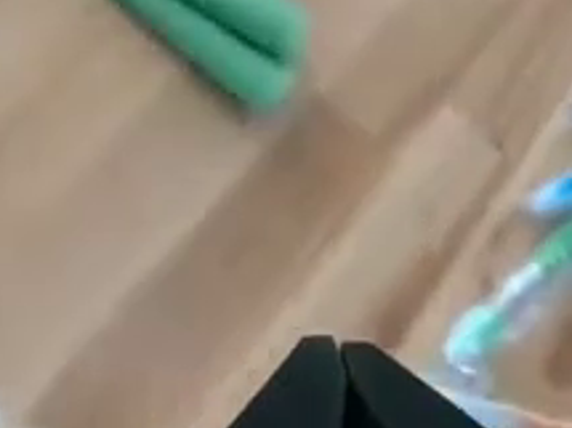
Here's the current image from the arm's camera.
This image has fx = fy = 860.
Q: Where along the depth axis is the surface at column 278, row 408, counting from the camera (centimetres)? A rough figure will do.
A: 8
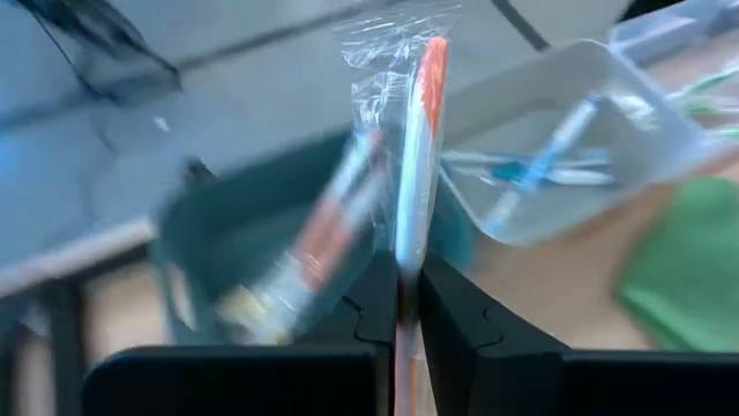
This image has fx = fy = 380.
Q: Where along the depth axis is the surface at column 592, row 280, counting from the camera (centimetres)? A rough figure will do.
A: 32
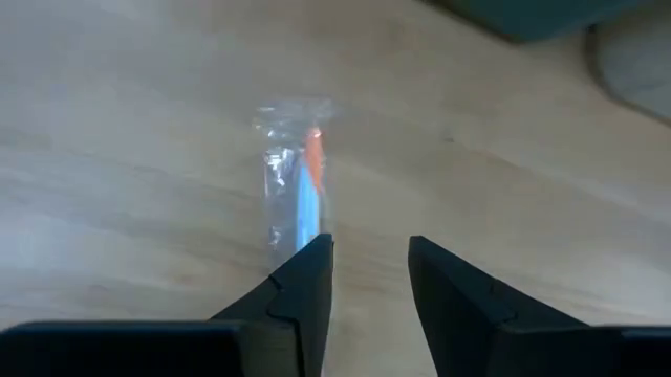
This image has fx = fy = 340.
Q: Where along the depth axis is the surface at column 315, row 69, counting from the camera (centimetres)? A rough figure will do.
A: 13
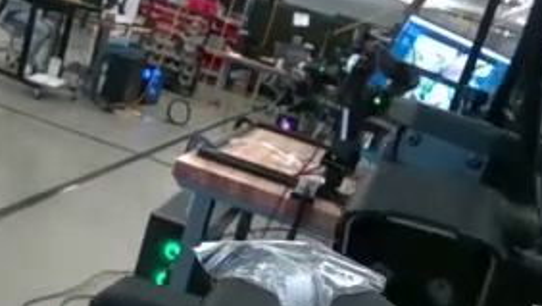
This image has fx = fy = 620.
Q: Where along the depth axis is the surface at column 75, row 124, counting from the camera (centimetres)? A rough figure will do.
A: 521
